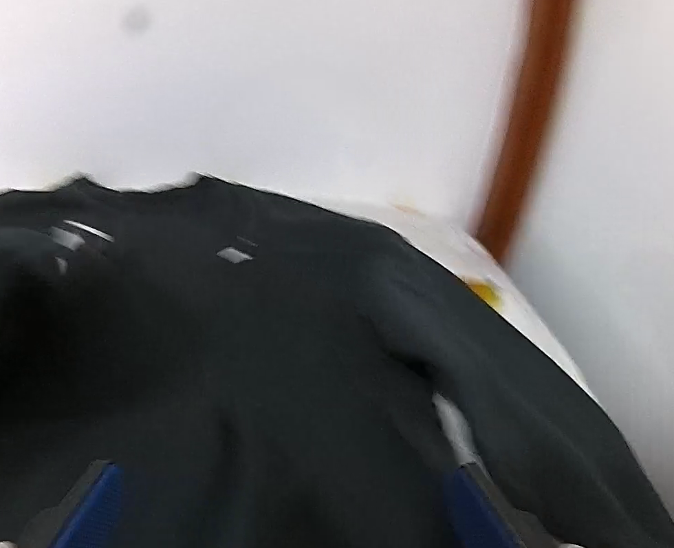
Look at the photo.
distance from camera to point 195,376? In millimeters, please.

Depth: 231 mm.

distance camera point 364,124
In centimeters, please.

The camera is 50.3 cm from point 364,124.

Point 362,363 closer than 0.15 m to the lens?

nope

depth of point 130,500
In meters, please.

Roughly 0.151 m.

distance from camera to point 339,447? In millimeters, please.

207 mm from the camera.

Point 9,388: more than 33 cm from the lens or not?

nope

